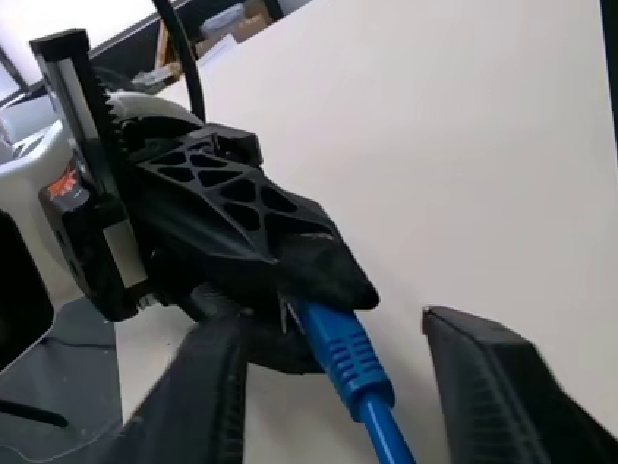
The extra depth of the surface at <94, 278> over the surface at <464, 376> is 8 cm.
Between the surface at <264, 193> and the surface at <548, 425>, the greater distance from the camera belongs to the surface at <264, 193>.
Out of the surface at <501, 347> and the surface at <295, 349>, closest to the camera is the surface at <501, 347>.
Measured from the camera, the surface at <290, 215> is 13 cm away.
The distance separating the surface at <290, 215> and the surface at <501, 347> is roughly 6 cm.
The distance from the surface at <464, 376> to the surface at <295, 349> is 5 cm.
